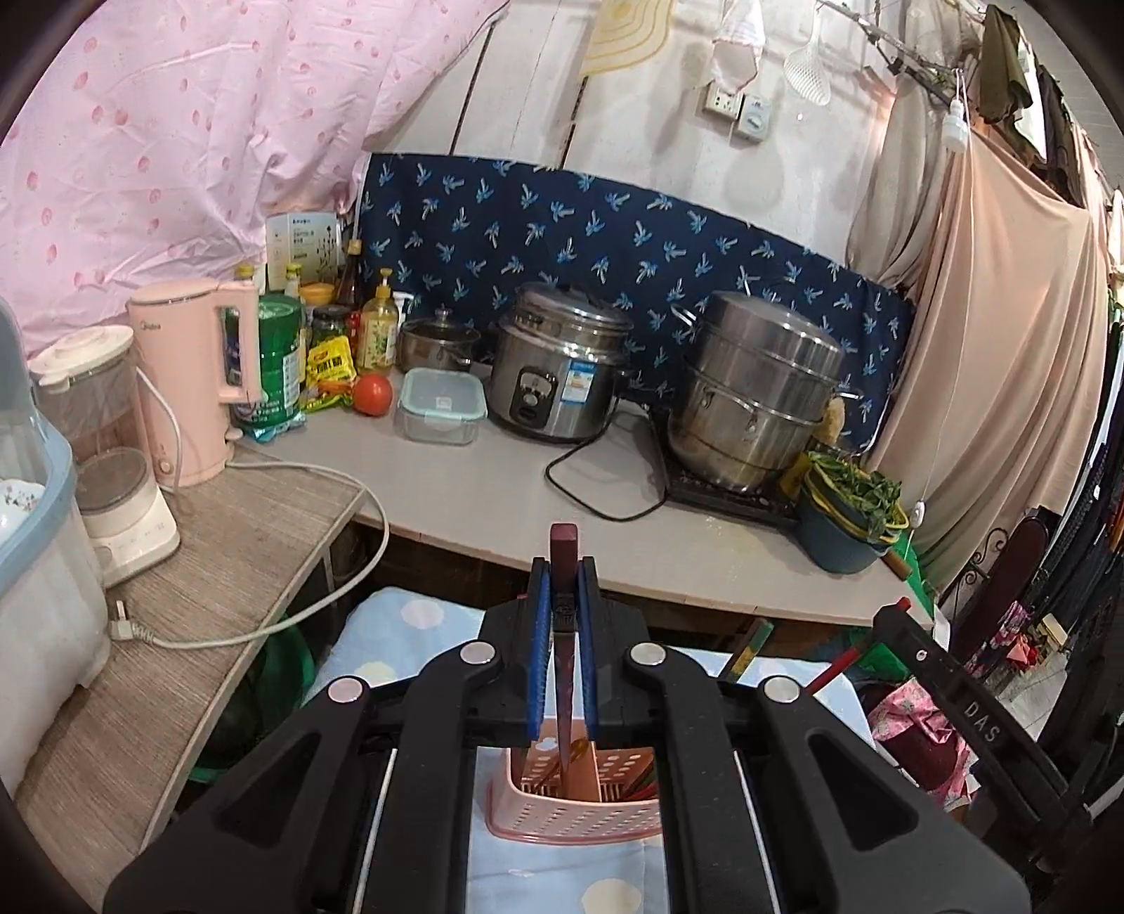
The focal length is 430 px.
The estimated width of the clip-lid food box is 149 mm.
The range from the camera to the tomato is 701 mm.
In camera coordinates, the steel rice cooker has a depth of 723 mm.
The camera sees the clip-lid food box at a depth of 676 mm.
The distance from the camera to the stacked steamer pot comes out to 644 mm.
